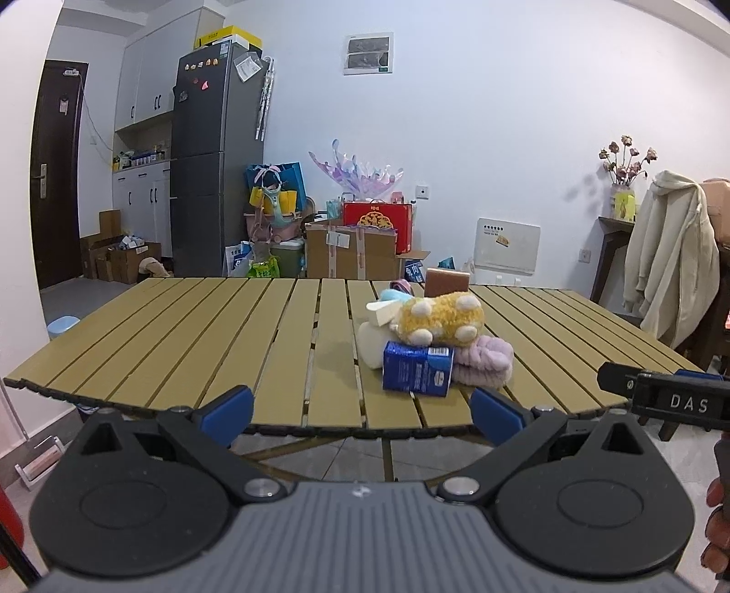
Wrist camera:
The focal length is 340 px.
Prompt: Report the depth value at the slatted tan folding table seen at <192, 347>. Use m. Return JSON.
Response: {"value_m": 0.44}

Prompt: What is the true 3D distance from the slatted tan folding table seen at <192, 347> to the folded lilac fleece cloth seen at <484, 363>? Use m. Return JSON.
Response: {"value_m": 0.39}

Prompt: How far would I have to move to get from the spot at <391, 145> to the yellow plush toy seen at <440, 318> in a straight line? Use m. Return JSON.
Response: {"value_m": 2.09}

